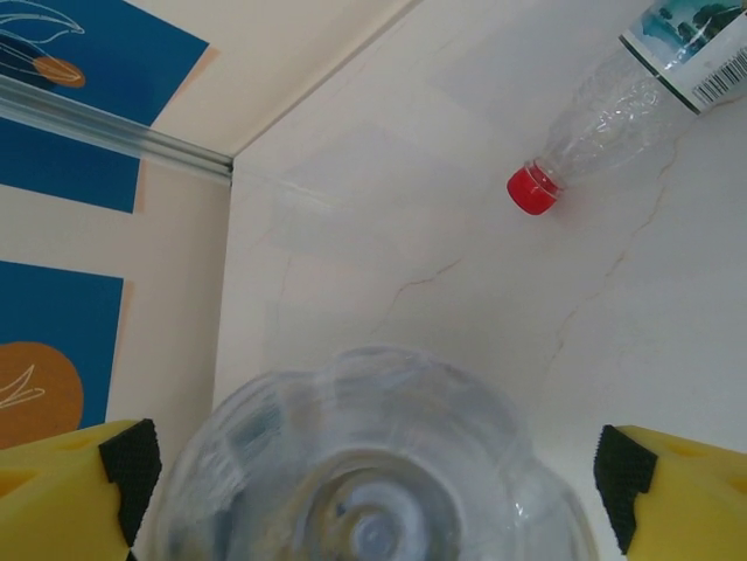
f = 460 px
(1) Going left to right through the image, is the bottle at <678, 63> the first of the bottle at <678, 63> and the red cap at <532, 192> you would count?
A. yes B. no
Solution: B
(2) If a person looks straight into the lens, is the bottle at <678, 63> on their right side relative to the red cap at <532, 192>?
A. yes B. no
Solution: B
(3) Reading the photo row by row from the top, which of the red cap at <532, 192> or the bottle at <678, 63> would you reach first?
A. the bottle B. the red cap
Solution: A
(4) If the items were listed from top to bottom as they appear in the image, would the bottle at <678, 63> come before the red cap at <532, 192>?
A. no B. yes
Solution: B
